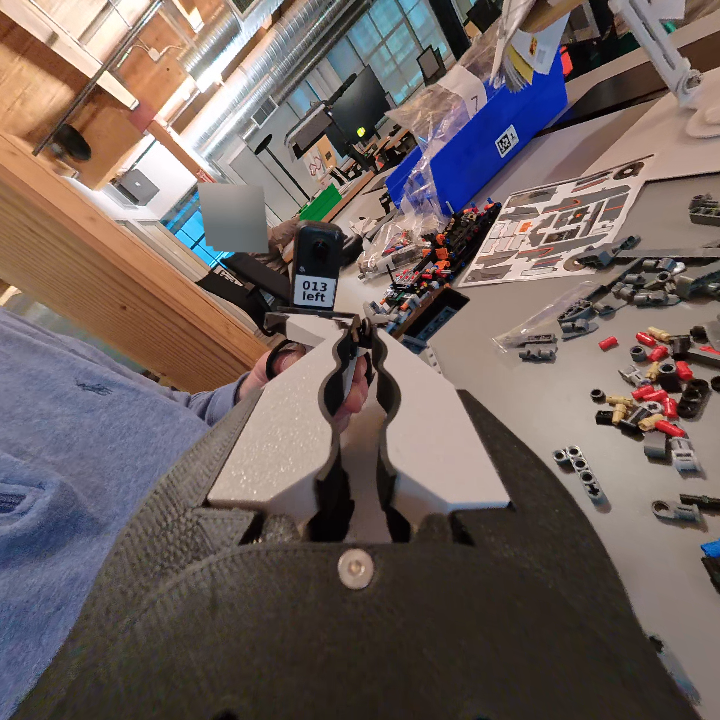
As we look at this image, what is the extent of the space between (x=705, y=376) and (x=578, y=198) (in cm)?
25.7

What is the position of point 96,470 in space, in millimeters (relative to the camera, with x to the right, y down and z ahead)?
(-196, 82, 225)

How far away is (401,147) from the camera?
4635mm

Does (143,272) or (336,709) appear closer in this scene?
(336,709)

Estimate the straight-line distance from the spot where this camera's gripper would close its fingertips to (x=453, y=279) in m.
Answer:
0.300

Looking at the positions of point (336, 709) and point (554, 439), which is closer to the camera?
point (336, 709)

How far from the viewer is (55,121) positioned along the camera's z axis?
3.597m

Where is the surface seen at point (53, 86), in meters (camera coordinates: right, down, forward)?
(-3.292, -2.946, 3.248)

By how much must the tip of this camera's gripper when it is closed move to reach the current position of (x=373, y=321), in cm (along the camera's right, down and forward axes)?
(1.8, -4.0, 27.4)

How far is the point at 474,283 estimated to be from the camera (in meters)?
0.366

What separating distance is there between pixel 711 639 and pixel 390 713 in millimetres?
163

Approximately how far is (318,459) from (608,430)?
0.192 meters

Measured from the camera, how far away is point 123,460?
24.3cm

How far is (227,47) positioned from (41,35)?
1.895 meters

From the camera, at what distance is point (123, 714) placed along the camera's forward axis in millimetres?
36

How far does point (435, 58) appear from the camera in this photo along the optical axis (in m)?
4.293

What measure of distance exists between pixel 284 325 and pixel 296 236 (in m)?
0.107

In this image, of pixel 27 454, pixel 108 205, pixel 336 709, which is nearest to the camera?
pixel 336 709

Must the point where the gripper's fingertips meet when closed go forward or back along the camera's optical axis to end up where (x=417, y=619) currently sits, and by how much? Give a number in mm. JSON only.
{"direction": "back", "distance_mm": 108}

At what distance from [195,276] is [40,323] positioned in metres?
2.282

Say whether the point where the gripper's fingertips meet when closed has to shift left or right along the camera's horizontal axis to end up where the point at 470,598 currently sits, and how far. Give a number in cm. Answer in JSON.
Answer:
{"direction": "right", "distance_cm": 1.6}

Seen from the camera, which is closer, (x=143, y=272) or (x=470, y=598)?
(x=470, y=598)

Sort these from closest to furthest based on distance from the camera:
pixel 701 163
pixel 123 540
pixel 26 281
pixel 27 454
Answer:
pixel 123 540, pixel 27 454, pixel 701 163, pixel 26 281

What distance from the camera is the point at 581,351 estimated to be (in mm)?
223

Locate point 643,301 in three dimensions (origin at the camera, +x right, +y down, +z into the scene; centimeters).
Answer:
(19.7, -4.1, 21.0)

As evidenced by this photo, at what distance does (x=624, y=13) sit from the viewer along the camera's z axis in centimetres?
26.4

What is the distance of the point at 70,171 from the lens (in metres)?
3.893
